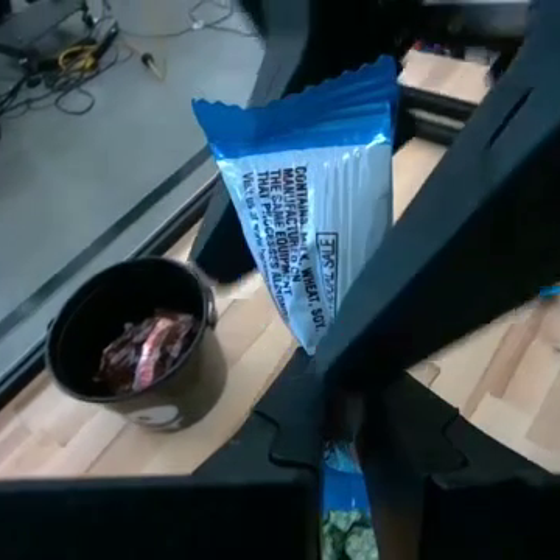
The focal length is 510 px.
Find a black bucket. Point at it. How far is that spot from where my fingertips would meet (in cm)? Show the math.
Where the fingertips would meet: pixel (342, 372), depth ≈ 11.0 cm
Black bucket: pixel (147, 285), depth ≈ 49.3 cm
Forward = object depth - fingertip depth = 49.3 - 11.0 = 38.3 cm
Right of the fingertips ≈ -15.5 cm
Down from the fingertips ≈ -1.8 cm
Straight-line distance = √(forward² + right² + down²) = √(38.3² + (-15.5)² + (-1.8)²) = 41.4 cm
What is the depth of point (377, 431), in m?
0.078
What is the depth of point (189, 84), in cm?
248.1
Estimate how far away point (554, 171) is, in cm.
6.7
